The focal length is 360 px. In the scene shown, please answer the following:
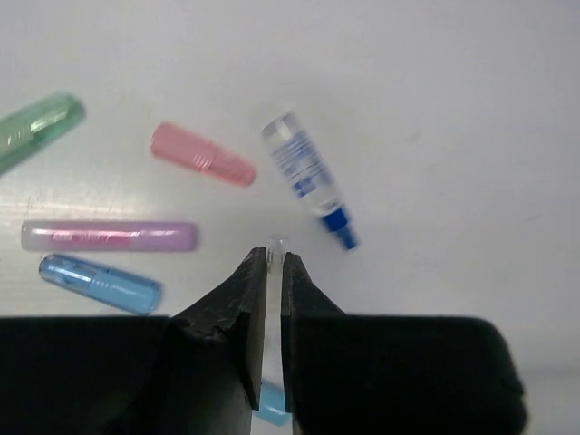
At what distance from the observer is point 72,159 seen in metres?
0.27

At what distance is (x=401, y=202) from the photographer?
1.163ft

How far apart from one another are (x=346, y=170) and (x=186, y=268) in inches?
6.68

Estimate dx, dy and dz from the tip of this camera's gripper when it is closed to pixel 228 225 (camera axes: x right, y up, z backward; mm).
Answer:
(-46, 13, -153)

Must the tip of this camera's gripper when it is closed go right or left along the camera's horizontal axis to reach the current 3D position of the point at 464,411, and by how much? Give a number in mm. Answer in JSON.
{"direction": "right", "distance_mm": 20}

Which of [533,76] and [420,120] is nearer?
[420,120]

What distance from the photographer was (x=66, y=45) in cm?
26.9

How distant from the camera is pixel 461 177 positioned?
0.38 meters

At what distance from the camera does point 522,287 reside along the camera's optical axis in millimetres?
399

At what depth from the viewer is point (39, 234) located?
25.7 centimetres

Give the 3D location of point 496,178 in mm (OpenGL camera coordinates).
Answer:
(229, 46, -391)

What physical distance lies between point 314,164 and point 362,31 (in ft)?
0.51

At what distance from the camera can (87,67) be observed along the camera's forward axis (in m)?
0.27

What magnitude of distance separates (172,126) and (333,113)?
146mm

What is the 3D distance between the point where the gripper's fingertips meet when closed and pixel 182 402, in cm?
10.7

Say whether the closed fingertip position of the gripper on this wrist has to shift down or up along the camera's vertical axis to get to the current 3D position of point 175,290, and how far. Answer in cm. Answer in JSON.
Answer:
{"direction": "down", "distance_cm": 4.0}

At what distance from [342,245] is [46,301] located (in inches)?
9.57

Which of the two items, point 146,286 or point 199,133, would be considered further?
point 199,133

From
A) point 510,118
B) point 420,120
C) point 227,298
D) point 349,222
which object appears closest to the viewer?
point 227,298

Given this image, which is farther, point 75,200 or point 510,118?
point 510,118

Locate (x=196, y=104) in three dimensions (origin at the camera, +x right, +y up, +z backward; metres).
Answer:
(-0.079, 0.097, -0.297)

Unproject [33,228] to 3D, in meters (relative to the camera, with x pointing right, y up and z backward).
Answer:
(-0.188, -0.006, -0.257)

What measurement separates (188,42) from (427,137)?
24.6 centimetres

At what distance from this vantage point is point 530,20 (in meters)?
0.41

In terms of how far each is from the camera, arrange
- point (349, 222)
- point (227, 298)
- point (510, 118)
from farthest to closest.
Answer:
point (510, 118) → point (349, 222) → point (227, 298)

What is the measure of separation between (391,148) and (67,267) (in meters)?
0.30

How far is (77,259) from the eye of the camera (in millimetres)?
262
